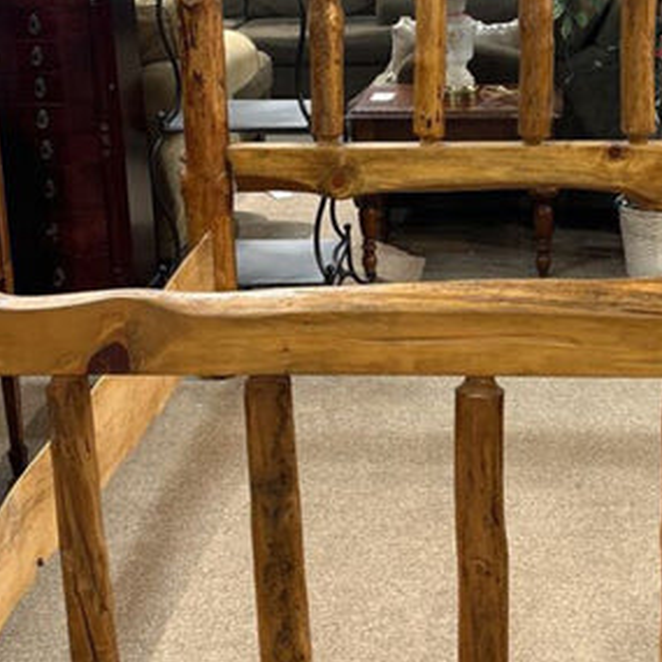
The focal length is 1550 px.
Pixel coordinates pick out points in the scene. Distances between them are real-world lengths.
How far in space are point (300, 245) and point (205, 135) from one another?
5.44 feet

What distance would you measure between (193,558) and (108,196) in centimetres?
145

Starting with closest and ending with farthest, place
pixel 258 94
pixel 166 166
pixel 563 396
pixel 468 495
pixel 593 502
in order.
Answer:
1. pixel 468 495
2. pixel 593 502
3. pixel 563 396
4. pixel 166 166
5. pixel 258 94

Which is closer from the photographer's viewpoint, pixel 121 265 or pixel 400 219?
pixel 121 265

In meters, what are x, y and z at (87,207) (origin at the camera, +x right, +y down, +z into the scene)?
(-0.65, -0.33, 4.24)

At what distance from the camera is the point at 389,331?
1.72m

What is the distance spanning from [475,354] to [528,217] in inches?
148

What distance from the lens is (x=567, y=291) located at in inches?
67.1

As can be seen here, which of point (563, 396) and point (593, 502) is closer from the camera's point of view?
point (593, 502)

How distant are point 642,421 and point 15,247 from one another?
175 cm

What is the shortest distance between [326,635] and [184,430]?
1069mm

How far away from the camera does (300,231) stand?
5.49 metres

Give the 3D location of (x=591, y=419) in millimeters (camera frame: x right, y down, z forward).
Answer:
(627, 213, 3722)

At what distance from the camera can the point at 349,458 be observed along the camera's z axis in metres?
3.55

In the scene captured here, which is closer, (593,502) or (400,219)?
(593,502)

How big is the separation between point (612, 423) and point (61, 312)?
2173 mm

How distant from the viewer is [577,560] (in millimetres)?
3002

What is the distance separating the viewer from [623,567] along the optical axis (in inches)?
117

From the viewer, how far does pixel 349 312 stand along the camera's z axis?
67.5 inches

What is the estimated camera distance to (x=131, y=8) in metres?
4.32

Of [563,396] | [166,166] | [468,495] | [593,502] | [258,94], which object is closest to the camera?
[468,495]

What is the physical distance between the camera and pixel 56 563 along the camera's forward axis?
314cm

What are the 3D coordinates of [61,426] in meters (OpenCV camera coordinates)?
(-0.30, 0.11, 1.81)
